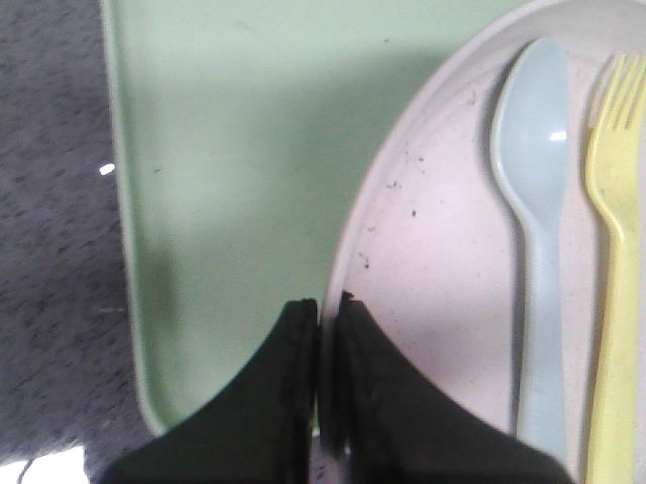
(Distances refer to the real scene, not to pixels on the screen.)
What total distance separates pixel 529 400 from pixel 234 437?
0.141 meters

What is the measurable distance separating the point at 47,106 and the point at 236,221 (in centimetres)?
8.9

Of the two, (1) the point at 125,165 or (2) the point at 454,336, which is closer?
(2) the point at 454,336

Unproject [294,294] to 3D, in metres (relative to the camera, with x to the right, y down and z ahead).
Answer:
(-0.013, 0.034, 0.223)

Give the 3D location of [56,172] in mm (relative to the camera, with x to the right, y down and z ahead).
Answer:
(-108, -19, 201)

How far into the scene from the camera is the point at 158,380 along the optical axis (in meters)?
0.196

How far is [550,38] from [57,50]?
0.627ft

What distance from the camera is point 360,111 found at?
24.7cm

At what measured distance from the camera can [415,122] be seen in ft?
0.477

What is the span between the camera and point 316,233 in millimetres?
231

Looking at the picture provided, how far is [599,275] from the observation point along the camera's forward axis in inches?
7.38

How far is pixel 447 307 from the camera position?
0.518ft

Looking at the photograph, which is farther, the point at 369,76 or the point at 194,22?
the point at 369,76

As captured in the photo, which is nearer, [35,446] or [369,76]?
[35,446]

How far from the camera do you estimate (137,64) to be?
216mm

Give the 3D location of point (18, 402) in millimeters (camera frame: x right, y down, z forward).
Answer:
(-113, 68, 185)

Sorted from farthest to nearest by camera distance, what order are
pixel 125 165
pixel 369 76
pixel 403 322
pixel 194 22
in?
1. pixel 369 76
2. pixel 194 22
3. pixel 125 165
4. pixel 403 322

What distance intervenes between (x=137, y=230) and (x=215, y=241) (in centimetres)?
3.2

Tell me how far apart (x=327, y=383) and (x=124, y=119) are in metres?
0.148

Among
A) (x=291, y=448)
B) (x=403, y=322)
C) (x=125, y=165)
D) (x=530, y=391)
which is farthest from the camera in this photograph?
(x=125, y=165)

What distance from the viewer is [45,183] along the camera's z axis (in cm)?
19.9

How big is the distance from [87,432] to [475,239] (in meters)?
0.161

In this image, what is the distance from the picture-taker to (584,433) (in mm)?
187
